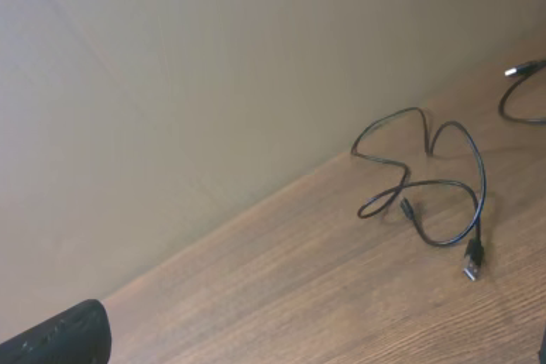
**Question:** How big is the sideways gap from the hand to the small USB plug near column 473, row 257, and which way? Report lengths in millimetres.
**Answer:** 102 millimetres right

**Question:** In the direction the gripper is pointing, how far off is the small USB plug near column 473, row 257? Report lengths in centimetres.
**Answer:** around 20.5 centimetres

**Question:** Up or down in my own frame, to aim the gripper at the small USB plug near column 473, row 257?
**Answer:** down

